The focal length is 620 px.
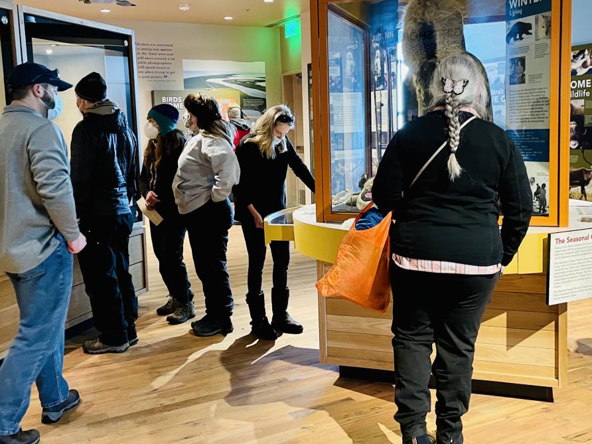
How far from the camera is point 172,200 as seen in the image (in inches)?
164

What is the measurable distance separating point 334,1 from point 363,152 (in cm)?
72

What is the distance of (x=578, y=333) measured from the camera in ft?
12.5

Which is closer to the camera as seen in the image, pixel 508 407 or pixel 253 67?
pixel 508 407

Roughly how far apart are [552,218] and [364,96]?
1.02 m

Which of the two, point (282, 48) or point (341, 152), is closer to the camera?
point (341, 152)

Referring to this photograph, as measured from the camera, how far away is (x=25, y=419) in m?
2.90

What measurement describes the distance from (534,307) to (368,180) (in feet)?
3.11

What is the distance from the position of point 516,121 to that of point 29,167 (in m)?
2.05

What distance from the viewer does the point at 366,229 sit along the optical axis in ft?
7.76

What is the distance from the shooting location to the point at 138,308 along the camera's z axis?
15.1ft

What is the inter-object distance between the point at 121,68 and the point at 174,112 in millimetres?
731

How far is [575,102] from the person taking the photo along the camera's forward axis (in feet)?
17.2

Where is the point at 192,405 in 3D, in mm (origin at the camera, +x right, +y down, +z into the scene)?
(-485, 861, 2982)

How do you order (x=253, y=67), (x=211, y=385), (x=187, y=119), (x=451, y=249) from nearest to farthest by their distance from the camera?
(x=451, y=249) < (x=211, y=385) < (x=187, y=119) < (x=253, y=67)

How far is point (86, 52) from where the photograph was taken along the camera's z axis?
14.2ft

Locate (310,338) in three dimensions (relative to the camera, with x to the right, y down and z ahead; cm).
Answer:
(9, 71, 385)

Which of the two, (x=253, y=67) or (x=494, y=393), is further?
(x=253, y=67)

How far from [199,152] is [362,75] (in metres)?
1.21

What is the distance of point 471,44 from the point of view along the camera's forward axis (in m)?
2.71

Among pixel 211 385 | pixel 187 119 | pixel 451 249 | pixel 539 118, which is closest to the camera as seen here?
pixel 451 249

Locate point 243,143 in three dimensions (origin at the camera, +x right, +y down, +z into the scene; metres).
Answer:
(-0.32, -0.47, 3.76)

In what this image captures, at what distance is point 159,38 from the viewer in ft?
30.9
